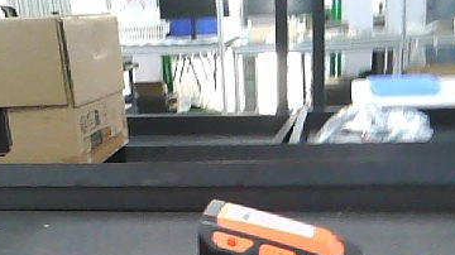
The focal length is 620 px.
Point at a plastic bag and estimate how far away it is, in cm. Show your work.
Pixel: (359, 123)
Edge pixels: (326, 123), (428, 121)
Apparent span = √((428 - 326)² + (123 - 121)²) = 102 px
True span ≈ 27.7 cm
Depth = focal length · true span / apparent span = 620 · 27.7 / 102 = 168.4 cm
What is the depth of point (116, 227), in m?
0.925
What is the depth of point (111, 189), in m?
0.992
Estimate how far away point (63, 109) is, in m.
1.010
